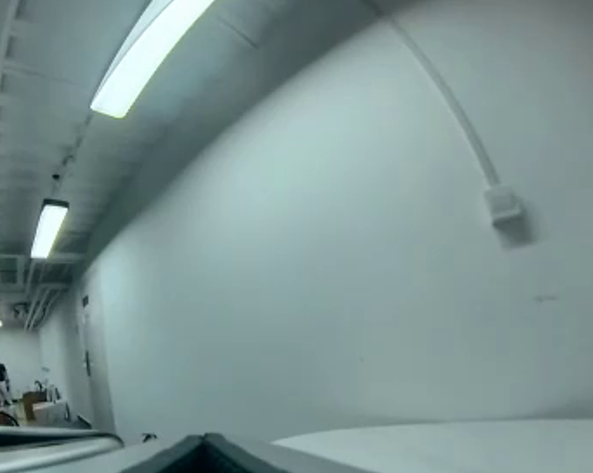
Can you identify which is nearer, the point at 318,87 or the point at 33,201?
the point at 318,87

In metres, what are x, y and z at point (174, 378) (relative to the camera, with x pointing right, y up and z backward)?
(-0.723, -0.872, -1.321)

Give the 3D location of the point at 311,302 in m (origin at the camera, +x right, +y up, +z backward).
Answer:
(0.061, -0.243, -0.984)

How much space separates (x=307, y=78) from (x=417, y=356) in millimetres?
1153

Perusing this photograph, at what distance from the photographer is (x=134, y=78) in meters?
0.95

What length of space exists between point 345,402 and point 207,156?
138.5 cm

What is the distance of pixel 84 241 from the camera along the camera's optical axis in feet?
8.41

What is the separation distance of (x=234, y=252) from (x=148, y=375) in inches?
47.46

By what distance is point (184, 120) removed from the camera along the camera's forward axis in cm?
163.1

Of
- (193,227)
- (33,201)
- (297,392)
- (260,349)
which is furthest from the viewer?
(33,201)

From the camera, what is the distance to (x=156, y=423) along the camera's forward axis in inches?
52.89

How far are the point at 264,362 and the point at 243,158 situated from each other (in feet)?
3.18

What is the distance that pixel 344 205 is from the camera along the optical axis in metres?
0.99

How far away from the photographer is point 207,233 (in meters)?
1.35

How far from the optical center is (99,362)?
79.51 inches

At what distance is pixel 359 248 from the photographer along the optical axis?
0.93 metres

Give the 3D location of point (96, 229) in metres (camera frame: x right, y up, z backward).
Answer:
(-2.188, 0.190, -2.391)

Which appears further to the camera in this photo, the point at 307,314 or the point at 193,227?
the point at 193,227

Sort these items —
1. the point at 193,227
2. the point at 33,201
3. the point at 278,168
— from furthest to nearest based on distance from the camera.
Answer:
1. the point at 33,201
2. the point at 193,227
3. the point at 278,168

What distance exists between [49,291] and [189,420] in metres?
4.01

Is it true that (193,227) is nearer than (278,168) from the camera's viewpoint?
No

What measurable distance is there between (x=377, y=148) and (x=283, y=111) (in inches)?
18.87

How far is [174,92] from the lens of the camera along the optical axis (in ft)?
4.85
